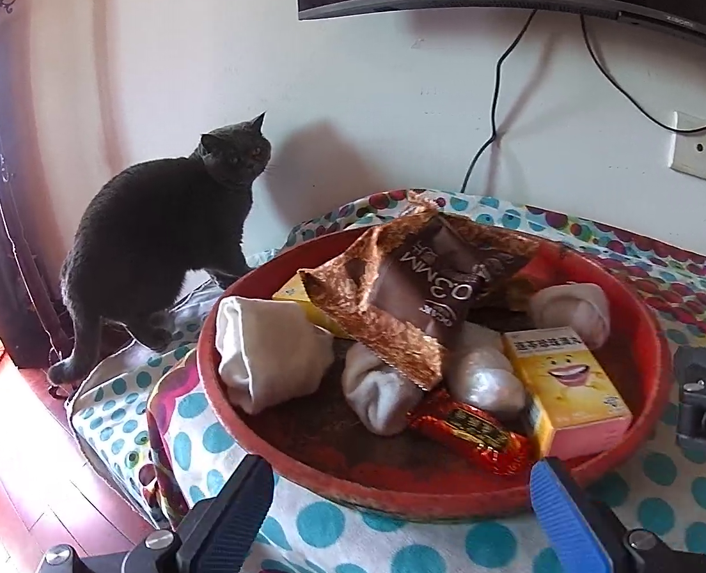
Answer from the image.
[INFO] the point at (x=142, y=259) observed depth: 52.6 centimeters
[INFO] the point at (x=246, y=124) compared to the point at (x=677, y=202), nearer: the point at (x=677, y=202)
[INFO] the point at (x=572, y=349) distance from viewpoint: 21.1 centimeters
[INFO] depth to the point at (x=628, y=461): 16.6 centimeters
